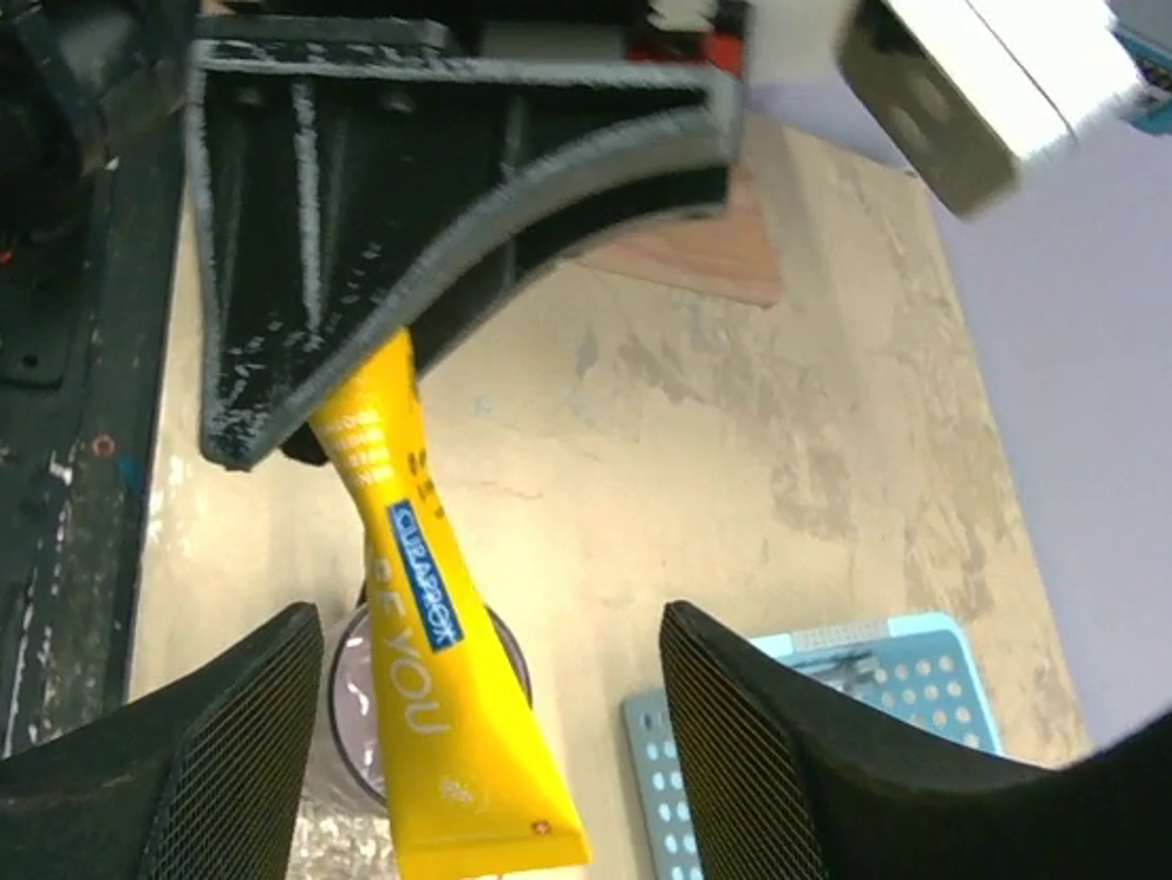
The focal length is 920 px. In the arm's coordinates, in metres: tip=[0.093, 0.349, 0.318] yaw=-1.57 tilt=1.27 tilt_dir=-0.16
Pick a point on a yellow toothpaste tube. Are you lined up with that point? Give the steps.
Yellow toothpaste tube: pixel (475, 789)
Where the gripper would land if it went straight down: (147, 778)
Gap right in the image ≈ 0.029 m
Gap up in the image ≈ -0.020 m
Image right, in the arm's axes = (cos(yaw), sin(yaw)) = (cos(-1.57), sin(-1.57)) = (0.001, -1.000)
Image up, in the arm's axes = (-sin(yaw), cos(yaw)) = (1.000, 0.001)
Move = gap right × image right + gap up × image up = 0.029 × (0.001, -1.000) + (-0.020) × (1.000, 0.001) = (-0.020, -0.029) m
New position = tip + move = (0.093, 0.349) + (-0.020, -0.029) = (0.073, 0.320) m
Length of the move = √((-0.020)² + (-0.029)²) = 0.035 m
Lined up (within 0.02 m)? 0.035 ≥ 0.02, so no
